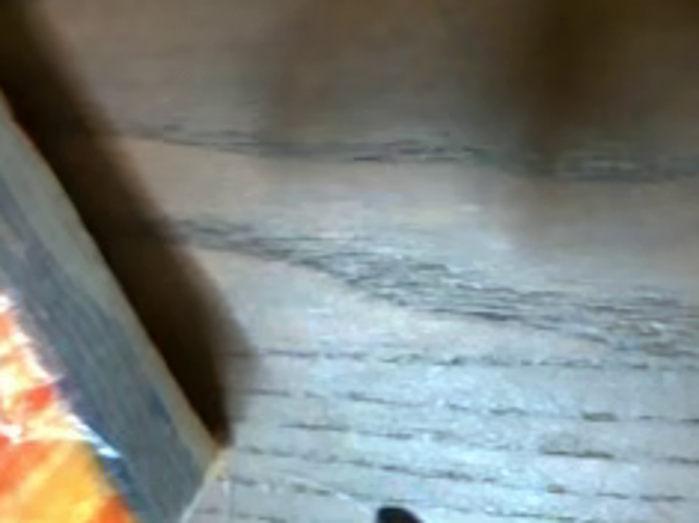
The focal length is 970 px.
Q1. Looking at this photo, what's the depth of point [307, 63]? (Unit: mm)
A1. 119

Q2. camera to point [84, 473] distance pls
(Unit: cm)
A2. 12.0

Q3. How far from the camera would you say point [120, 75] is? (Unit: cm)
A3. 12.5

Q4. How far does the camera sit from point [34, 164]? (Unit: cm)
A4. 12.7

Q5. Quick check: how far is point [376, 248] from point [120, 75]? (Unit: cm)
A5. 4.0

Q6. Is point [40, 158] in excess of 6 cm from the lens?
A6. Yep

